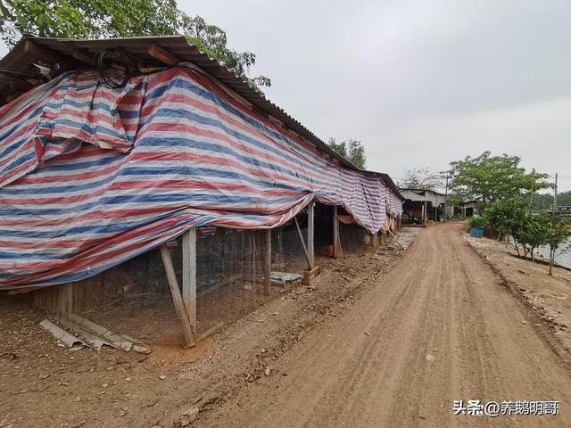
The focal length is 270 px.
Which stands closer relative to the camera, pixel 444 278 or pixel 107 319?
pixel 107 319

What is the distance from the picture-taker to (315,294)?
5852 millimetres

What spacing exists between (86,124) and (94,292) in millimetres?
2543

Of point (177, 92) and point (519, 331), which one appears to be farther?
point (519, 331)

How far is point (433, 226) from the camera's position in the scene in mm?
27781

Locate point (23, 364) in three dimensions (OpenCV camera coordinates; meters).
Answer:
(-2.94, 1.69, 3.01)

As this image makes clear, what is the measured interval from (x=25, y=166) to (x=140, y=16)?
465cm

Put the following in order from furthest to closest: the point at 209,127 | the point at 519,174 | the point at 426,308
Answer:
the point at 519,174 > the point at 426,308 > the point at 209,127

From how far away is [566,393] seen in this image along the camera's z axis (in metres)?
2.87

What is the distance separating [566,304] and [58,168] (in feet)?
31.8

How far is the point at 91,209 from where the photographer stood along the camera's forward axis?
3.38 metres

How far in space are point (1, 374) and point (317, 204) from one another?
33.2ft

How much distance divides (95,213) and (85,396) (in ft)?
6.43

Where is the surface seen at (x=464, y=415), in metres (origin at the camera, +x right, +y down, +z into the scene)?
(1.70, 1.92, 2.55)

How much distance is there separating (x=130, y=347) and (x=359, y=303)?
416 cm

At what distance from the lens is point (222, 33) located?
9.40 m

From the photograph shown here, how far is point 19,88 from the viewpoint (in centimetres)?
481

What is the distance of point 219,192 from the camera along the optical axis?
370cm

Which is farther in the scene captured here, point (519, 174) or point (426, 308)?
point (519, 174)

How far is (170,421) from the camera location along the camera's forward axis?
7.67ft

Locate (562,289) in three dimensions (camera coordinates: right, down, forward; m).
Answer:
(7.41, 2.02, 7.16)

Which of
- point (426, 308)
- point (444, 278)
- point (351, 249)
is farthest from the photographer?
point (351, 249)

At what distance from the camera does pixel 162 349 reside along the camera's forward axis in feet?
10.9
